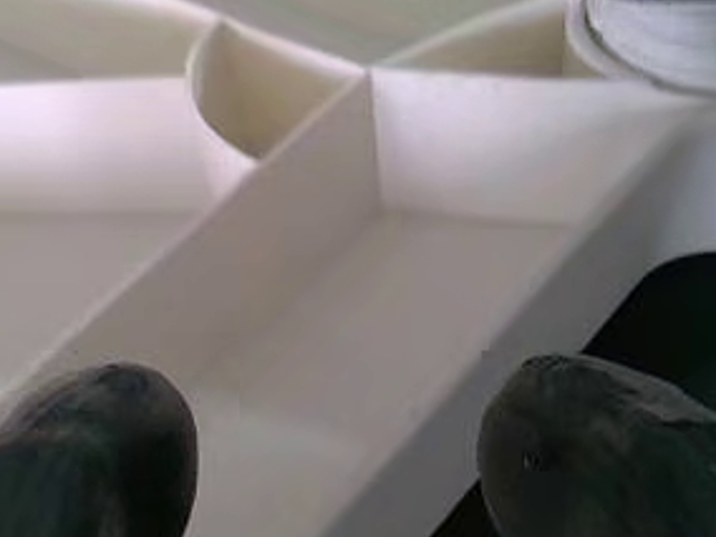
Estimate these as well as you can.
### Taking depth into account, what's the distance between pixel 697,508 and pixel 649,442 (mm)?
7 mm.

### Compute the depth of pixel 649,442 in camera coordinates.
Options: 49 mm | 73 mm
73 mm

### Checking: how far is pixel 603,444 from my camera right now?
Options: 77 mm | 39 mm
77 mm

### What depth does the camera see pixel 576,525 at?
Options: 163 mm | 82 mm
82 mm

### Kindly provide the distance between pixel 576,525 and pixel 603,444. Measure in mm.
9 mm.

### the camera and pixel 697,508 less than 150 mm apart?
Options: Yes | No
Yes

